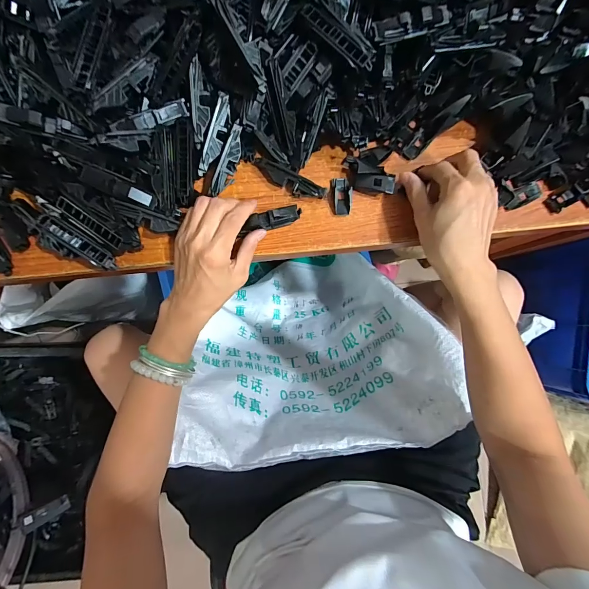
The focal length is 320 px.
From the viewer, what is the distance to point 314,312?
2.360 ft

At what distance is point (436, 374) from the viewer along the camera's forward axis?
17.57 inches

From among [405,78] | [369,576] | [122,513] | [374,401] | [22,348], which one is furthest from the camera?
[22,348]

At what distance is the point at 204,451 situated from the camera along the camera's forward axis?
1.237 ft

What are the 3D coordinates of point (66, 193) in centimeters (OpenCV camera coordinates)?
(-21.4, -9.5, 29.9)

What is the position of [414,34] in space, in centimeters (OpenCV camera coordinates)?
(11.2, -24.4, 31.5)

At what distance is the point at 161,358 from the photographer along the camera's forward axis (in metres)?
0.31

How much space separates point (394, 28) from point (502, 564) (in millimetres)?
455

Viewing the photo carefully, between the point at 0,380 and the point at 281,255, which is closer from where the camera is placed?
the point at 281,255

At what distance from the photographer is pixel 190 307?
0.31 meters

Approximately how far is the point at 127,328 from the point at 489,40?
0.53 m

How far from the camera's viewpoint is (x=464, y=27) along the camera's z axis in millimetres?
306

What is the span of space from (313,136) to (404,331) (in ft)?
1.11

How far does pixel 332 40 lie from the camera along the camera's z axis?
11.80 inches

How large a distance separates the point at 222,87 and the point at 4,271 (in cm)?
28.6

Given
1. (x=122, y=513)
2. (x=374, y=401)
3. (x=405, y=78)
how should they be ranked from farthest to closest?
1. (x=374, y=401)
2. (x=405, y=78)
3. (x=122, y=513)

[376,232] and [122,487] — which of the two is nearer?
[122,487]

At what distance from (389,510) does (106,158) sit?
1.481 feet

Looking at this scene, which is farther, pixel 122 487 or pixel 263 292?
pixel 263 292

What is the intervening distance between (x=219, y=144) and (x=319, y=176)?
0.360 feet

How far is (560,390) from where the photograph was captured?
733mm

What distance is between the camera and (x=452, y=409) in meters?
0.41

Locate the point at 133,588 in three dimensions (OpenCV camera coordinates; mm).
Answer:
(-115, 210, 222)
